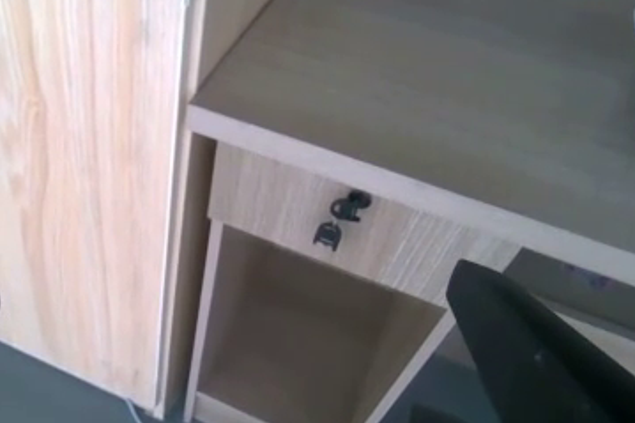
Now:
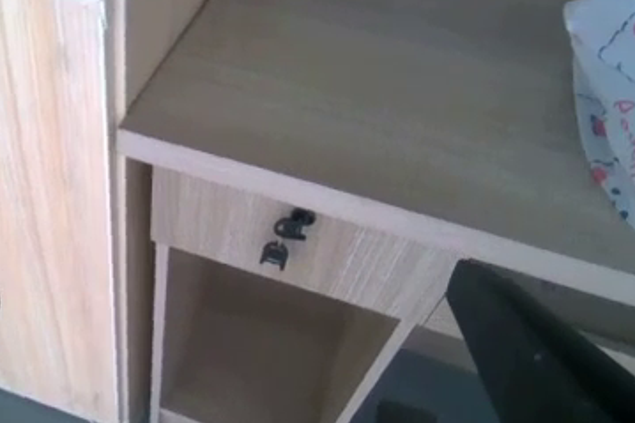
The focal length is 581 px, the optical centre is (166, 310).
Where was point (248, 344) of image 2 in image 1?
[287, 337]
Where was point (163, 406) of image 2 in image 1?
[200, 390]
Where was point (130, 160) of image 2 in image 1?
[195, 135]
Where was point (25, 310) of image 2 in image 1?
[78, 282]
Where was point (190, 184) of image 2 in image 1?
[251, 162]
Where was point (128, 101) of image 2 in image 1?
[199, 79]
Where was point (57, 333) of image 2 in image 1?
[106, 307]
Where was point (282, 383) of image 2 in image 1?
[318, 377]
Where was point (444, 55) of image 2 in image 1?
[509, 56]
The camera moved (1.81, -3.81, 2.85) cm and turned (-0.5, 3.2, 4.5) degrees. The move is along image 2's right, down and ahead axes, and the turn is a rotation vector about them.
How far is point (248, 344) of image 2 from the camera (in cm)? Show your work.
Same point in image 1: (287, 337)
Lens distortion: small
With the camera's turn undone = (287, 337) rotated by (0.5, -3.2, -4.5) degrees = (255, 323)
Shift in y = 323 - 344 = -21 px
Pixels from centre = 323 - 310 = 13 px
Depth = (focal length · move down - pixels from centre · move ahead) / shift = (581 · (-3.81) - 13 · 2.85) / (-21) = (-2213.61 - 37.05) / (-21) = -2250.66 / (-21) = 107.2 cm
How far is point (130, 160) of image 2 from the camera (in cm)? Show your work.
Same point in image 1: (195, 135)
Lens distortion: small
With the camera's turn undone = (195, 135) rotated by (0.5, -3.2, -4.5) degrees = (149, 129)
Shift in y = 129 - 160 = -31 px
Pixels from centre = 129 - 310 = -181 px
Depth = (focal length · move down - pixels from centre · move ahead) / shift = (581 · (-3.81) - (-181) · 2.85) / (-31) = (-2213.61 - (-515.85)) / (-31) = -1697.76 / (-31) = 54.8 cm
